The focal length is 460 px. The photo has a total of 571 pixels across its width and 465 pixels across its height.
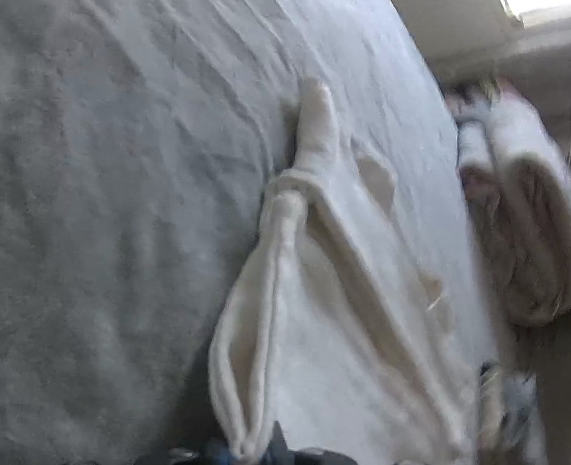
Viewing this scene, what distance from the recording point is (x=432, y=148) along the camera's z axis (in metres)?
0.809

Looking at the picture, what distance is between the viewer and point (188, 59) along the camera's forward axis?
0.216m

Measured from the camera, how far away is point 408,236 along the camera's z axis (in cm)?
46.1

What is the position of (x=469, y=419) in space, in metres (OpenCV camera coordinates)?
(0.232, 0.218, 0.497)

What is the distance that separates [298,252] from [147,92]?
101 mm

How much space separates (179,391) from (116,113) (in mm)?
104

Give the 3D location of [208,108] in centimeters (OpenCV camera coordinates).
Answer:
(-3.6, -6.2, 21.7)

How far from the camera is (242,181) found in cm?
22.2

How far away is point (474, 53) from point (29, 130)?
243.9 cm

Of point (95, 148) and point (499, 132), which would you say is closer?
point (95, 148)

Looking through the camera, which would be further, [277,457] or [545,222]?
[545,222]

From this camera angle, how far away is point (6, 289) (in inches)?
4.07

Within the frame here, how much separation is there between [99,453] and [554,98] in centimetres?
255.0

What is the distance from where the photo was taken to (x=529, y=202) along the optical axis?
98.4 cm

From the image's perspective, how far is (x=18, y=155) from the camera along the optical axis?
0.119m

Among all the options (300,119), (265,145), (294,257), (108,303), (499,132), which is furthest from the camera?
(499,132)

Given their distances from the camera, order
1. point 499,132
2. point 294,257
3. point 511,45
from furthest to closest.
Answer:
1. point 511,45
2. point 499,132
3. point 294,257

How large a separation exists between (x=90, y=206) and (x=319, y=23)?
390 millimetres

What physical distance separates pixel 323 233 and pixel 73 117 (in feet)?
0.462

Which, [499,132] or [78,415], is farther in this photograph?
[499,132]

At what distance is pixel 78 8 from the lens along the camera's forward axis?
15.9 cm

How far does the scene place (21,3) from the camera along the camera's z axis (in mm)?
134

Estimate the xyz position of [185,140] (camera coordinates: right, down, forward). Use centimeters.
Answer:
(-4.2, -4.1, 19.3)
